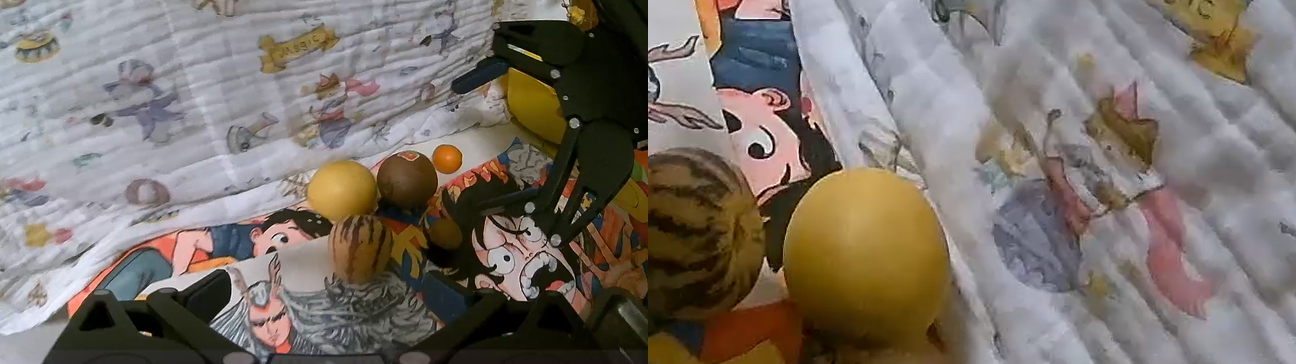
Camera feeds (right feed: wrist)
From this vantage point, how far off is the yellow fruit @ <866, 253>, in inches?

The yellow fruit @ <866, 253> has a depth from the camera of 9.3 in.

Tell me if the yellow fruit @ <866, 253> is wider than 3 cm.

Yes.

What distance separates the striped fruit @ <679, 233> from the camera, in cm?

From where the picture was taken, the striped fruit @ <679, 233> is about 19.7 cm away.

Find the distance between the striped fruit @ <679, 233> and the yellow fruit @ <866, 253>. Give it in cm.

Going straight from the striped fruit @ <679, 233> to the yellow fruit @ <866, 253> covers 6.1 cm.

